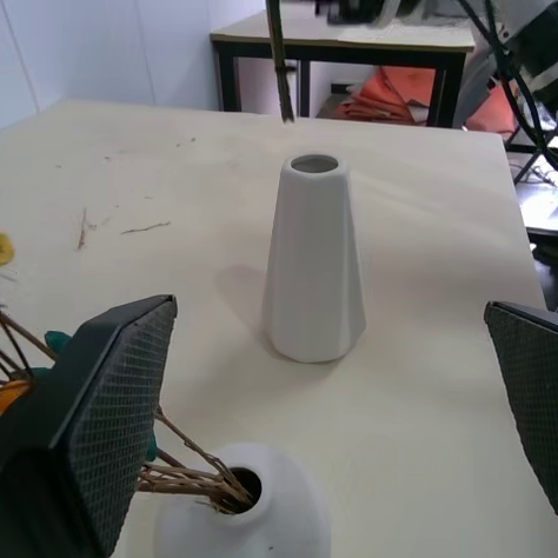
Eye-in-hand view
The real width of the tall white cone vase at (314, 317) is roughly 0.06m.
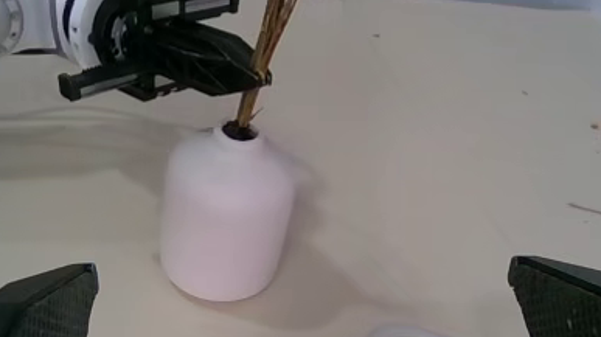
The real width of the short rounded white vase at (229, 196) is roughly 0.07m.
